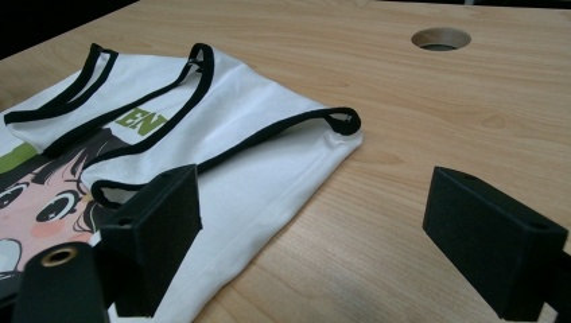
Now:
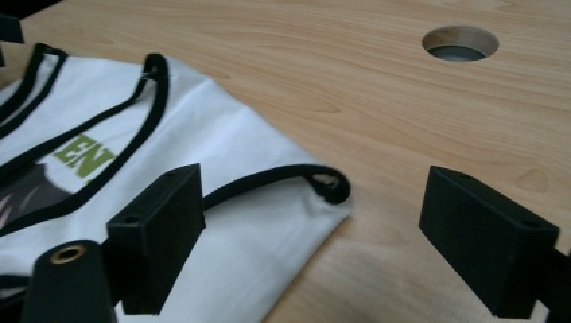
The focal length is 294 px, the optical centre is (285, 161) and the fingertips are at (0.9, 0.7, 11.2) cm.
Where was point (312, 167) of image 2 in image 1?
[330, 109]
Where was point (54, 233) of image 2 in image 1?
[132, 165]
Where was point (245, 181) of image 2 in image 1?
[280, 123]
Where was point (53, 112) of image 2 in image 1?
[110, 93]
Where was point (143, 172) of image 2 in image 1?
[197, 124]
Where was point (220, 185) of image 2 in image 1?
[260, 127]
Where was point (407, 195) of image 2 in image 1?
[402, 134]
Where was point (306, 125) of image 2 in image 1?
[322, 95]
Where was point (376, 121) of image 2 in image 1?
[377, 91]
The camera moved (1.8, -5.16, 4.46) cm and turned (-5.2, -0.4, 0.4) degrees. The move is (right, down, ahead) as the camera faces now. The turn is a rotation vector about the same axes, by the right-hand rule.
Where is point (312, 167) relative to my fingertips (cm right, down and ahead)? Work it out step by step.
In image 1: (330, 109)
Lens distortion: small
Corrected for the turn = (330, 109) rotated by (5.2, 0.4, -0.4) degrees = (333, 81)
Disparity in y = 81 - 167 = -86 px
Pixels from centre = 81 - 161 = -80 px
Depth = (focal length * move down - pixels from centre * move ahead) / disparity = (294 * (-5.16) - (-80) * 4.46) / (-86) = (-1517.04 - (-356.8)) / (-86) = -1160.24 / (-86) = 13.5 cm
Right of the camera = (x - centre x) * depth / focal length = (312 - 285) * 13.5 / 294 = 1.2 cm
Down from the camera = (y - centre y) * depth / focal length = (167 - 161) * 13.5 / 294 = 0.3 cm
From the fingertips = (right, down, depth) - fingertips = (1.2, 0.3, 13.5) - (0.9, 0.7, 11.2) = (0.3, -0.4, 2.3) cm
Between the fingers? no
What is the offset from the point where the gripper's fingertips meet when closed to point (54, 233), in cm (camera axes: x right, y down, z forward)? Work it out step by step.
In image 1: (132, 165)
Lens distortion: small
Corrected for the turn = (132, 165) rotated by (5.2, 0.4, -0.4) degrees = (134, 139)
Disparity in y = 139 - 233 = -94 px
Pixels from centre = 139 - 161 = -22 px
Depth = (focal length * move down - pixels from centre * move ahead) / disparity = (294 * (-5.16) - (-22) * 4.46) / (-94) = (-1517.04 - (-98.12)) / (-94) = -1418.92 / (-94) = 15.1 cm
Right of the camera: about -12.0 cm
Down from the camera: about 3.8 cm
From the fingertips = (right, down, depth) - fingertips = (-12.0, 3.8, 15.1) - (0.9, 0.7, 11.2) = (-12.9, 3.1, 3.9) cm
Between the fingers? no
